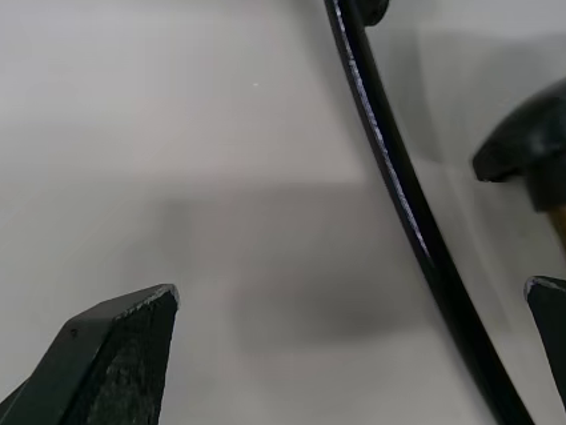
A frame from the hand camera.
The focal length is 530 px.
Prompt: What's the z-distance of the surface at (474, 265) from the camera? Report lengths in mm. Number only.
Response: 127

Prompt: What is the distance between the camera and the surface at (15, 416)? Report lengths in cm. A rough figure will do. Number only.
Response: 6

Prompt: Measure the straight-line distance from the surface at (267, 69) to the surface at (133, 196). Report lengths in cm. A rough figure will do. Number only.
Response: 5

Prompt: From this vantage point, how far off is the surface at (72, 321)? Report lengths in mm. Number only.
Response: 75

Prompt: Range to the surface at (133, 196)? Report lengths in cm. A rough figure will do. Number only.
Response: 13

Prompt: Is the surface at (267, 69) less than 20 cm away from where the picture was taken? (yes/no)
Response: yes

